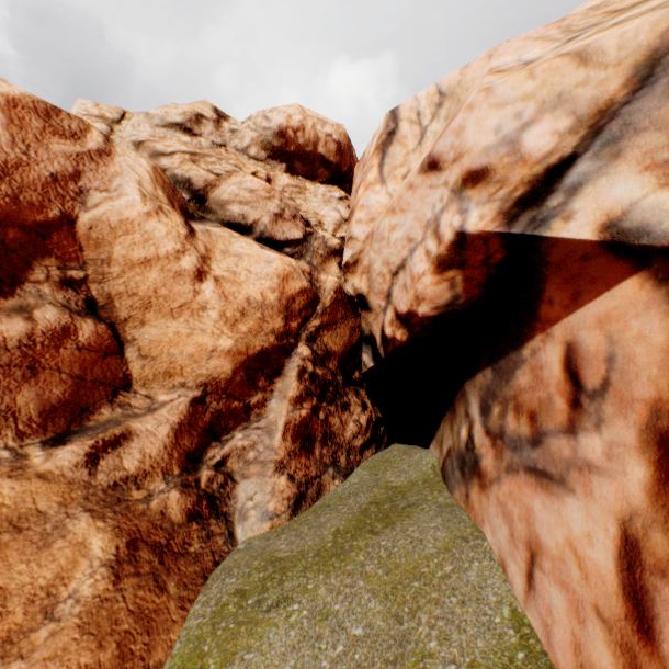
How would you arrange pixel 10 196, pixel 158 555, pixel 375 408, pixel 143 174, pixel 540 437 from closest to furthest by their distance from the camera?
1. pixel 540 437
2. pixel 10 196
3. pixel 158 555
4. pixel 143 174
5. pixel 375 408

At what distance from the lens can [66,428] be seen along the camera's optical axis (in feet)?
17.8

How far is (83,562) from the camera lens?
4.59m

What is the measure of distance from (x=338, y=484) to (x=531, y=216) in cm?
715

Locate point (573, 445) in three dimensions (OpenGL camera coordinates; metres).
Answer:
(2.49, -1.16, -3.65)

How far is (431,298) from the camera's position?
5746 mm

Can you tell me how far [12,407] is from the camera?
4.87m

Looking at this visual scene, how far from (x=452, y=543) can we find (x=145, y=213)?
7166mm

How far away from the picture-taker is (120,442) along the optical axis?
5781 mm

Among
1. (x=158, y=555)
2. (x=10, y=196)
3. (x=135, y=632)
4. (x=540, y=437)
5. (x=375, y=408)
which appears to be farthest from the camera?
(x=375, y=408)

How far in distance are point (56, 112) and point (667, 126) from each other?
7.65 m

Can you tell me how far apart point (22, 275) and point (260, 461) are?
16.6 ft

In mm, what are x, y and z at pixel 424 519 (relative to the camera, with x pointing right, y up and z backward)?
(1602, -3274, -6199)

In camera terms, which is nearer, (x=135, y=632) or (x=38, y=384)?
(x=135, y=632)

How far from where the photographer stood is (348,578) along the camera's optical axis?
5162mm

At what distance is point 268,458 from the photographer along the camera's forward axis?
7207 mm

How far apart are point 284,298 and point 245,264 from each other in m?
0.99

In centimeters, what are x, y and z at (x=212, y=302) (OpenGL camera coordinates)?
(-221, 59, -635)

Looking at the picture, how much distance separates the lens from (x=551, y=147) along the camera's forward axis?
394 cm

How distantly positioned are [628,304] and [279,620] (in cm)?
561

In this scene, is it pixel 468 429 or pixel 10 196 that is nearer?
pixel 10 196

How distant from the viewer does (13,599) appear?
3.93m

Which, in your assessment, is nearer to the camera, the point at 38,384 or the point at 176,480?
the point at 38,384
